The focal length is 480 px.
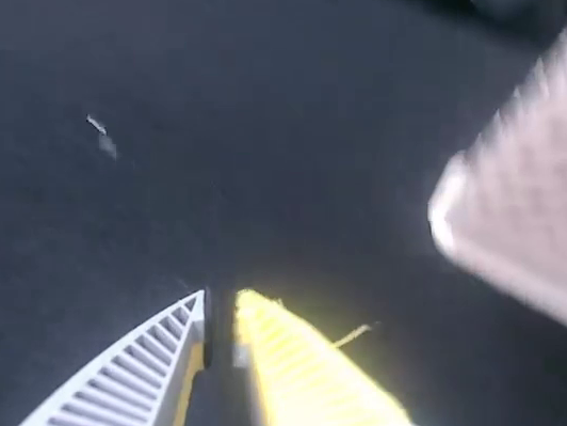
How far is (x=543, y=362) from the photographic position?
8.83 inches

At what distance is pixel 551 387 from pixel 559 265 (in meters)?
0.053

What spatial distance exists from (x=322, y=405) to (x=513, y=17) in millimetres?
806

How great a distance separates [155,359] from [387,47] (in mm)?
312

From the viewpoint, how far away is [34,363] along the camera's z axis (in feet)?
0.562

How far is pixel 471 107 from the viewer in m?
0.334

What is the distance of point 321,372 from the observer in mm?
97

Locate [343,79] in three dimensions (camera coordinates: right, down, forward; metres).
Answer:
(0.039, -0.086, 0.318)

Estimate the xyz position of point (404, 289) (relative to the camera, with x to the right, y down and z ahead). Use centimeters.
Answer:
(5.6, 3.6, 23.0)

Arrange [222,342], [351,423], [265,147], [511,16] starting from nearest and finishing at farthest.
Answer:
[351,423]
[222,342]
[265,147]
[511,16]

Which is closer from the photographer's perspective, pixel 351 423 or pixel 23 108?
pixel 351 423

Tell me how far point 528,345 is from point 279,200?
0.132 meters

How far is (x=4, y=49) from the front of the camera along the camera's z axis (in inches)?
10.21

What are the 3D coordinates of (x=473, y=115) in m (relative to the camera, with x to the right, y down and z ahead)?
(0.125, -0.064, 0.328)

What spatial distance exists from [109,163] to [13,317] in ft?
0.276

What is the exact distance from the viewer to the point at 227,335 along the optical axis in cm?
18.8

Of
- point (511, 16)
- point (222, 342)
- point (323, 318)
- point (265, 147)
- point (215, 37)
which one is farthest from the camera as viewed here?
point (511, 16)

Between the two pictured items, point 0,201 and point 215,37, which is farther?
point 215,37

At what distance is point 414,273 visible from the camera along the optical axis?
9.33 inches

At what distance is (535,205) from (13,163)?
231 mm

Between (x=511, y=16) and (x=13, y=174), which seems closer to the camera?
(x=13, y=174)

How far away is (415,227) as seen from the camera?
255mm

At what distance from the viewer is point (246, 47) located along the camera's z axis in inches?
12.34
